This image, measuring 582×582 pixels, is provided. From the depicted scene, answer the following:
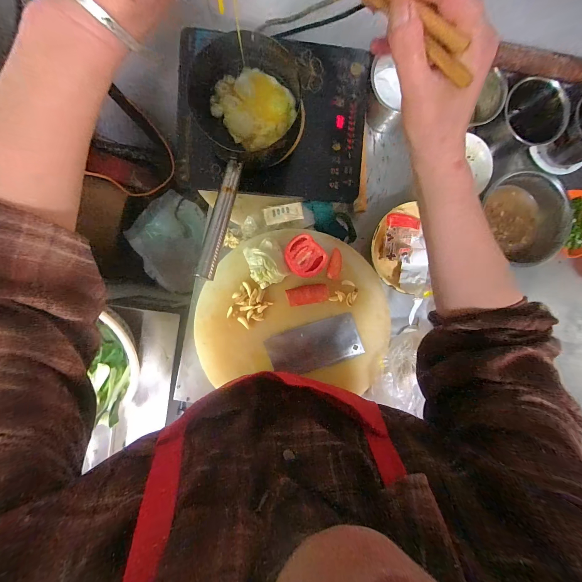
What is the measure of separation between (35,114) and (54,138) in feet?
0.050

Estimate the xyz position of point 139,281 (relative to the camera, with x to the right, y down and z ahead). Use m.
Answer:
(-0.559, -0.033, 0.956)

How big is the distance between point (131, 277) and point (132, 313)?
471mm

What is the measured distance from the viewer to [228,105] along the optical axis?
0.475 m

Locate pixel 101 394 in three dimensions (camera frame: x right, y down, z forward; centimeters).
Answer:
(-38.4, 21.0, 52.5)

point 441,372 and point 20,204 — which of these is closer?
point 20,204

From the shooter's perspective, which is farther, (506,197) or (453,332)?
(506,197)

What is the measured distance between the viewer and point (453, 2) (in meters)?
0.148

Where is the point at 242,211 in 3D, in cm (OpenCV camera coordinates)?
(-10.6, -17.4, 56.4)

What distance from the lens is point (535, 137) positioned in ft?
1.807

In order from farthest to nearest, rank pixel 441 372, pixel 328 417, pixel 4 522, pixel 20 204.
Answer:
1. pixel 441 372
2. pixel 328 417
3. pixel 20 204
4. pixel 4 522

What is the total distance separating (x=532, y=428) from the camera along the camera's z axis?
0.654ft

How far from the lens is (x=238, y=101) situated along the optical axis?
1.563 feet

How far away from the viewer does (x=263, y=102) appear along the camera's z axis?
1.568 ft

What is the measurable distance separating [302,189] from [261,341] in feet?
1.083

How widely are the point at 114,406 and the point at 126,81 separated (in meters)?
0.959

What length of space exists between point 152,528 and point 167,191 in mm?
1041

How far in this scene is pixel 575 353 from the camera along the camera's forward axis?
2.230 ft

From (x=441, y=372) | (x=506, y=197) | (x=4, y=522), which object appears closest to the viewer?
(x=4, y=522)

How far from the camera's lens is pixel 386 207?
58.7cm

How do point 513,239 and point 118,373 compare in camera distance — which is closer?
point 118,373

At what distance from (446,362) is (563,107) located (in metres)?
0.605

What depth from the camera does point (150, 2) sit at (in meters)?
0.181
